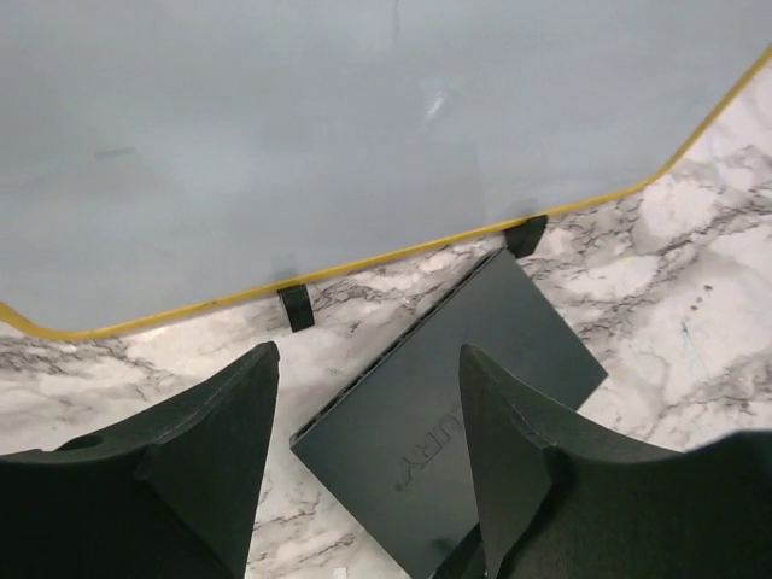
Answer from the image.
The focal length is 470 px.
**How much reach is still needed along the approach axis to get level with the board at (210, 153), in cm?**
about 5.3 cm

**Tell me which way, left or right, the TCP should go for the board.**
left

